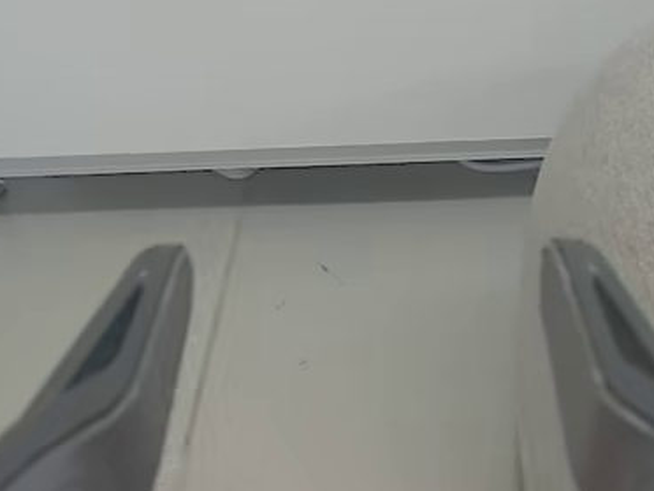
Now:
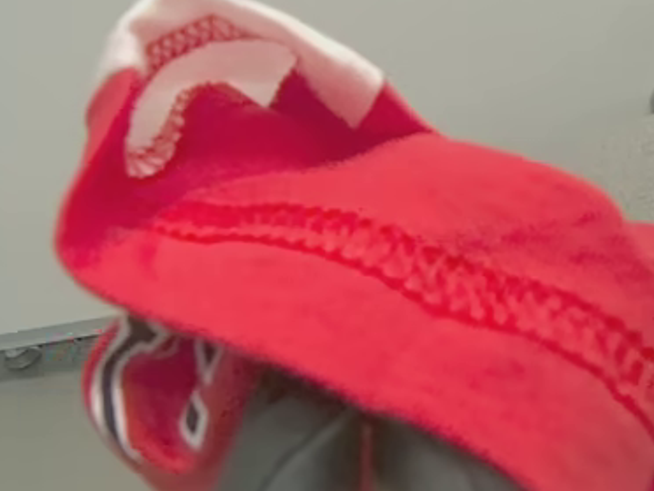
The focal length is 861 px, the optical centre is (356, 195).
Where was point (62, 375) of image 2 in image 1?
[31, 219]
